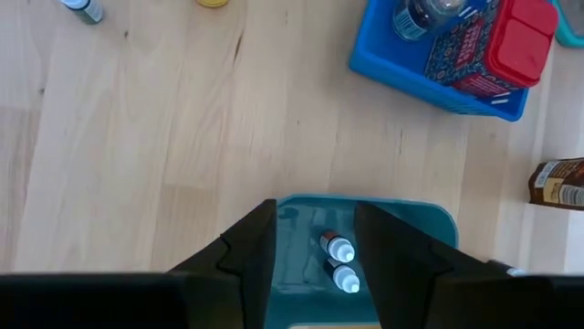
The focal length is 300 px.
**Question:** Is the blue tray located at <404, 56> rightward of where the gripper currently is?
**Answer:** Yes.

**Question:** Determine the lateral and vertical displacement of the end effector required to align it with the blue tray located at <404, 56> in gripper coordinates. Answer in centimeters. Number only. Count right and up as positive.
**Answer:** (9.8, 5.2)

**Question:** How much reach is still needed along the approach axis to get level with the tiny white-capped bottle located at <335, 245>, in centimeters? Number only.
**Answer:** 10.1

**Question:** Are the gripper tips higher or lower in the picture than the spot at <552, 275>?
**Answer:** Higher.

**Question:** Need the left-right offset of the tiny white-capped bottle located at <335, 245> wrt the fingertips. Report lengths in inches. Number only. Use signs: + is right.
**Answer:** 1.0

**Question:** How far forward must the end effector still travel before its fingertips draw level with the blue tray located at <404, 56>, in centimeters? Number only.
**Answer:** 20.6

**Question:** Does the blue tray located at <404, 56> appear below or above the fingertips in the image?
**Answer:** Above.

